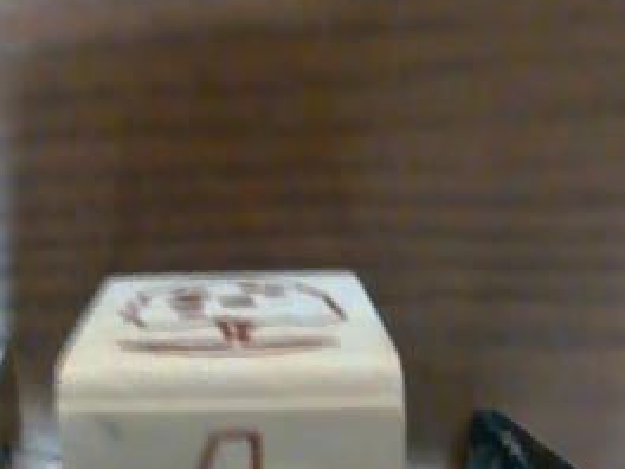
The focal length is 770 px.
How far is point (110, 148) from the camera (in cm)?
9.4
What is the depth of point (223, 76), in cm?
9.2
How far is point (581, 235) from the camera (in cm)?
9.4
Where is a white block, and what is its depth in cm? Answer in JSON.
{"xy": [230, 370], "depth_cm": 7.0}
